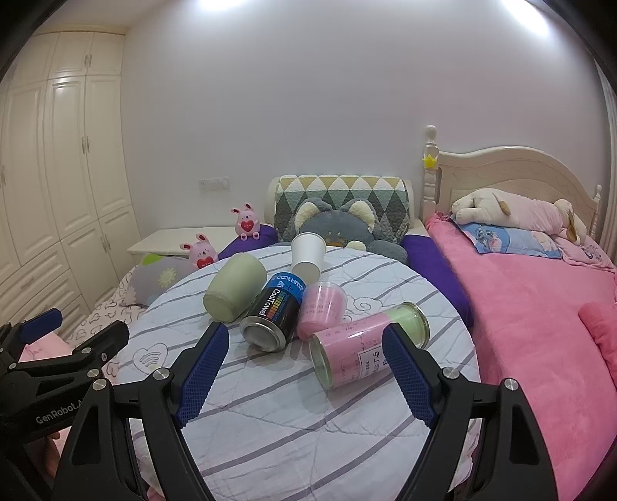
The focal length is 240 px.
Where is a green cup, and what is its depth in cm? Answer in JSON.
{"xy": [235, 293], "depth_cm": 34.5}
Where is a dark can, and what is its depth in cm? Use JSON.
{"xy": [274, 314], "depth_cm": 28.6}
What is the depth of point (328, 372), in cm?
21.9
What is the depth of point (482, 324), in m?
0.504
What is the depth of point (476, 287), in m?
0.617
